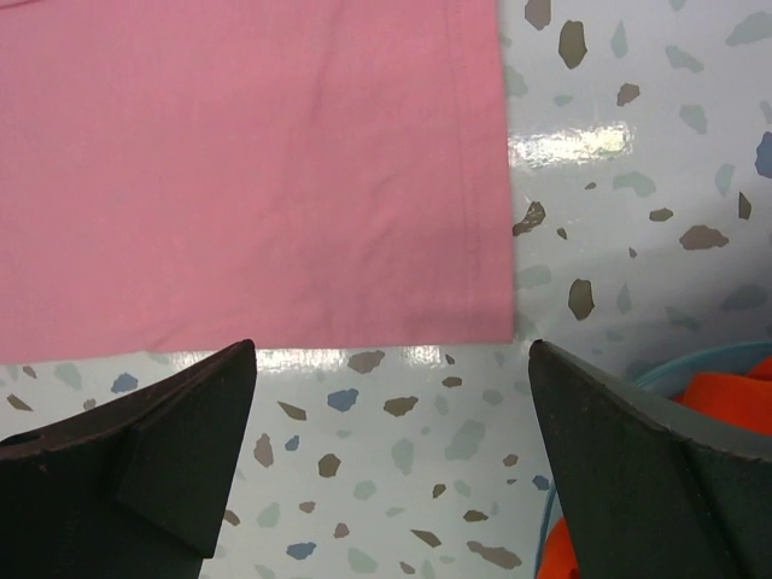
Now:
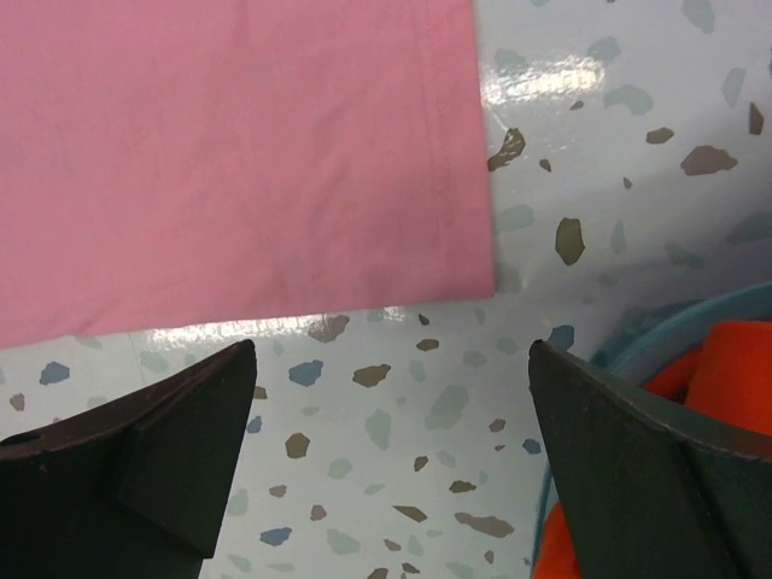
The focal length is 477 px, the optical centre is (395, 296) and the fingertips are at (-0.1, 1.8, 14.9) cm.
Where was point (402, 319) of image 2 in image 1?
[431, 357]
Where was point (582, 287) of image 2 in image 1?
[591, 340]
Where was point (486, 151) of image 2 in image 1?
[512, 219]
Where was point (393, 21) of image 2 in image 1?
[440, 112]
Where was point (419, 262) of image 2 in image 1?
[449, 308]
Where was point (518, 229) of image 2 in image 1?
[536, 286]
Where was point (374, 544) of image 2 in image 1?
[390, 566]
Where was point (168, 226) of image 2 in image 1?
[239, 263]
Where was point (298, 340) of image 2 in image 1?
[339, 370]
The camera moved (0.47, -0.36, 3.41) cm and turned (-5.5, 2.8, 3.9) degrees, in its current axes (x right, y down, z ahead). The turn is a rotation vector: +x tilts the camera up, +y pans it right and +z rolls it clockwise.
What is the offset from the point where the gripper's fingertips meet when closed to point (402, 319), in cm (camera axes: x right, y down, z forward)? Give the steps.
In image 1: (431, 357)
Lens distortion: small
With the camera's turn undone = (431, 357) rotated by (5.5, -2.8, -3.9) degrees = (410, 309)
Parallax in y = 309 − 319 = -10 px
Pixels from centre = 309 − 296 = 13 px
Depth = (focal length × move down − pixels from centre × move ahead) ÷ parallax = (477 × (-0.36) − 13 × 3.41) ÷ (-10) = (-171.72 − 44.33) ÷ (-10) = -216.05 ÷ (-10) = 21.6 cm
Right of the camera = (x − centre x) × depth ÷ focal length = (402 − 395) × 21.6 ÷ 477 = 0.3 cm
Down from the camera = (y − centre y) × depth ÷ focal length = (319 − 296) × 21.6 ÷ 477 = 1.0 cm
Offset = (right, down, depth) − fingertips = (0.3, 1.0, 21.6) − (-0.1, 1.8, 14.9) = (0.4, -0.8, 6.7) cm
Would closing now pinch that exact spot? no
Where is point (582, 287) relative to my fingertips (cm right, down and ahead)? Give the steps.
In image 1: (591, 340)
Lens distortion: small
With the camera's turn undone = (591, 340) rotated by (5.5, -2.8, -3.9) degrees = (565, 281)
Parallax in x = 565 − 582 = -17 px
Pixels from centre = 565 − 395 = 170 px
Depth = (focal length × move right − pixels from centre × move ahead) ÷ parallax = (477 × 0.47 − 170 × 3.41) ÷ (-17) = (224.19 − 579.7) ÷ (-17) = -355.51 ÷ (-17) = 20.9 cm
Right of the camera = (x − centre x) × depth ÷ focal length = (582 − 395) × 20.9 ÷ 477 = 8.2 cm
Down from the camera = (y − centre y) × depth ÷ focal length = (287 − 296) × 20.9 ÷ 477 = -0.4 cm
Offset = (right, down, depth) − fingertips = (8.2, -0.4, 20.9) − (-0.1, 1.8, 14.9) = (8.3, -2.2, 6.0) cm
Would closing now pinch that exact spot? no
